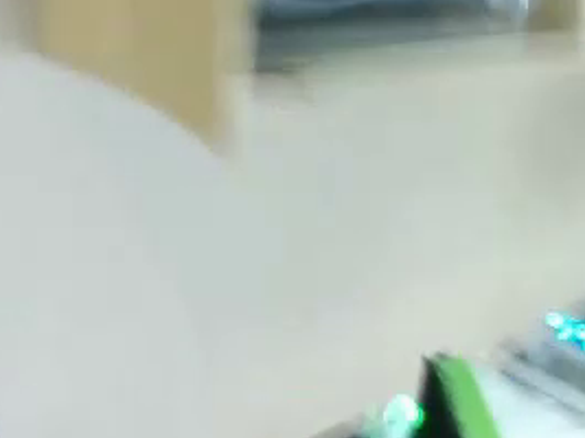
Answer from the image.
1. what is distance of pixel 12,375 to the camera
Roughly 0.470m
2. I want to know how far pixel 16,237 is from the camera.
Roughly 0.443m
3. At what distance from the camera does pixel 316,272 appear?
Roughly 0.607m
4. Tell me how far into the scene pixel 66,182 sits, measured from the camera.
Roughly 0.453m
5. Distance from camera: which is greater, pixel 281,340 or pixel 64,239?
Pixel 281,340
